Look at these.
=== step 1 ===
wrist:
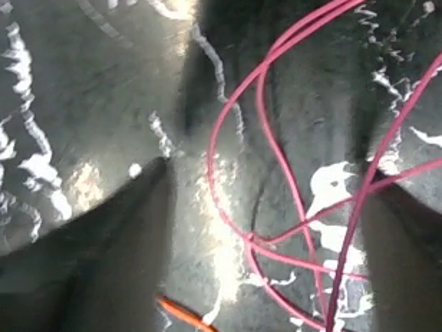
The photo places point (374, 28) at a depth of 0.124 m.
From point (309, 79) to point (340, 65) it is 0.009 m.
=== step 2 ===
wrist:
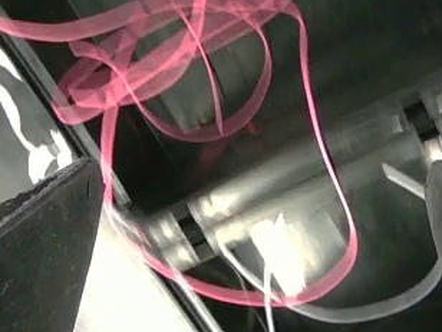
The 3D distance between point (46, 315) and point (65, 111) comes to 0.132 m.
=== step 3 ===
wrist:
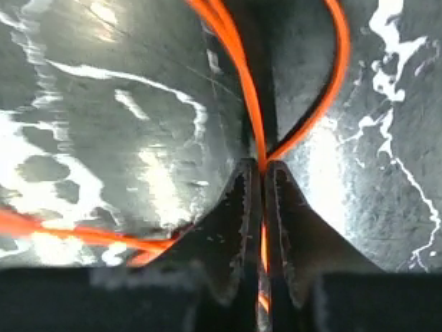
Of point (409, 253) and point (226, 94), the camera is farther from point (409, 253).
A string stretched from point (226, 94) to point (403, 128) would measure 0.049 m.
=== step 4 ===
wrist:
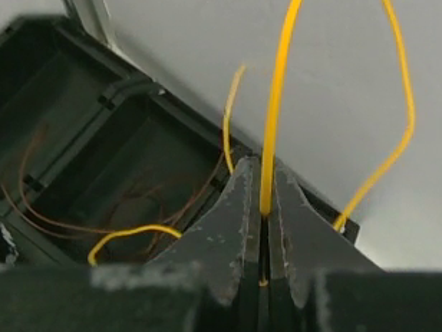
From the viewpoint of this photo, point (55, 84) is 0.580 m away.
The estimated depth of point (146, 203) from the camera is 0.549 m.
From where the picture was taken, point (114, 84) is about 0.499 m away.
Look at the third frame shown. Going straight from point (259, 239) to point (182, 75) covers 0.056 m.
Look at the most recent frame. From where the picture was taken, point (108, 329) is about 0.034 m away.
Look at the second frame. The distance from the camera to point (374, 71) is 0.239 m.
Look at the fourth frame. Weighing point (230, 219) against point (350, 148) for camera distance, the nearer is point (230, 219).
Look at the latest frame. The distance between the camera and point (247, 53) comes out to 0.401 m.
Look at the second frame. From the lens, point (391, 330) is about 0.283 m away.
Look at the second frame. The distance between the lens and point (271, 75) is 0.256 m.
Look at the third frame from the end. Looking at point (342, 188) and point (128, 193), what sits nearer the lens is point (342, 188).
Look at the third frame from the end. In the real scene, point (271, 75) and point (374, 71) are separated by 0.046 m, point to point.
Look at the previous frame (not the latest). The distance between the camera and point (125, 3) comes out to 0.122 m.
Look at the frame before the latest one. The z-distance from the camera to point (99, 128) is 0.148 m.
